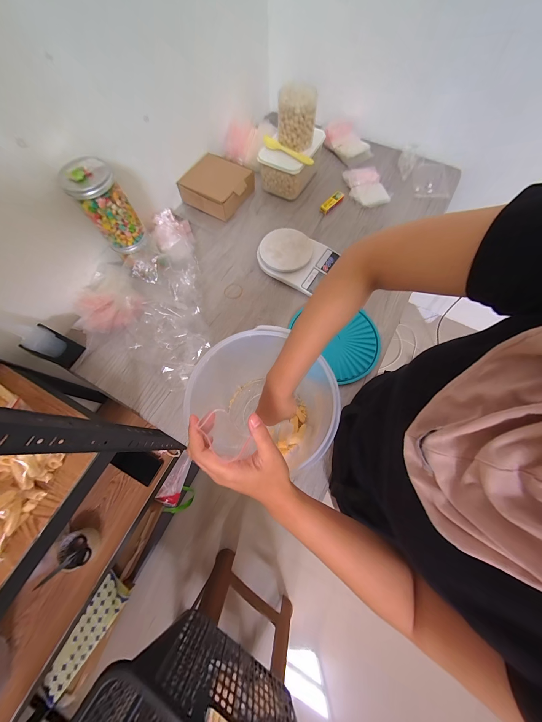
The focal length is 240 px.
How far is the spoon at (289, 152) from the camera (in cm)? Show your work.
Edge pixels: (263, 140), (314, 162)
Physical span across the line of sight ≈ 14.7 cm
Span in the image = sqrt((314 - 263)^2 + (162 - 140)^2) = 56 px
Depth = focal length * physical span / span in the image = 240 * 14.7 / 56 = 63.0 cm
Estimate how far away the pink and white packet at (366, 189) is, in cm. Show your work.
Edge pixels: (357, 168), (372, 207)
Physical span across the line of sight ≈ 12.5 cm
Span in the image = sqrt((372 - 357)^2 + (207 - 168)^2) = 42 px
Depth = focal length * physical span / span in the image = 240 * 12.5 / 42 = 71.4 cm
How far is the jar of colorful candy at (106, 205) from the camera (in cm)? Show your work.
Edge pixels: (71, 161), (141, 242)
Physical span across the line of sight ≈ 21.9 cm
Span in the image = sqrt((141 - 71)^2 + (242 - 161)^2) = 107 px
Depth = focal length * physical span / span in the image = 240 * 21.9 / 107 = 49.1 cm
